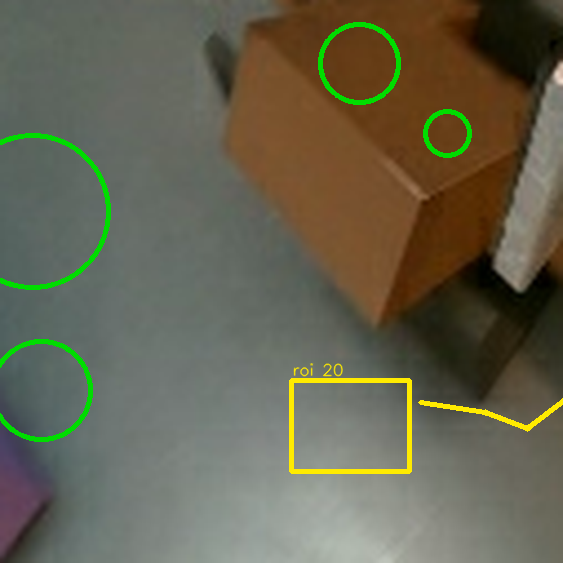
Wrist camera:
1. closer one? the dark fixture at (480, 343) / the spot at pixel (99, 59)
dark fixture at (480, 343)
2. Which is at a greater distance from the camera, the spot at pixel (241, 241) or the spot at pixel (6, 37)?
spot at pixel (6, 37)
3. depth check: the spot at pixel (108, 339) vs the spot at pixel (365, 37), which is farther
spot at pixel (108, 339)
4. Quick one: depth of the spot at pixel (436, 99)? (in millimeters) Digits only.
179
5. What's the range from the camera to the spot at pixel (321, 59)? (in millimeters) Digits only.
173
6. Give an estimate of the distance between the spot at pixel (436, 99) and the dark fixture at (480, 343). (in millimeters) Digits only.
51
